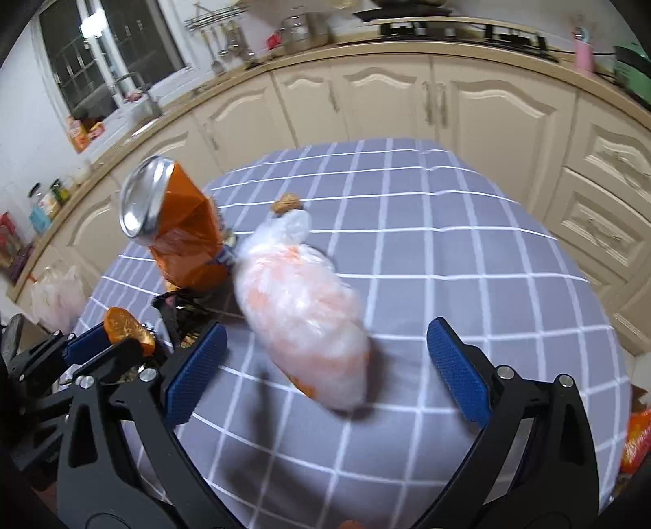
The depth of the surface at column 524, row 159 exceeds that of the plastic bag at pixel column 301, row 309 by 0.41 m.
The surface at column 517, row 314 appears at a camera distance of 0.11 m.
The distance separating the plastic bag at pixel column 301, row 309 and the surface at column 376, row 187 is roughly 0.15 m.
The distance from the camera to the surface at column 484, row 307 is 0.12 m.
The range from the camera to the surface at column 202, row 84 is 1.21 m.
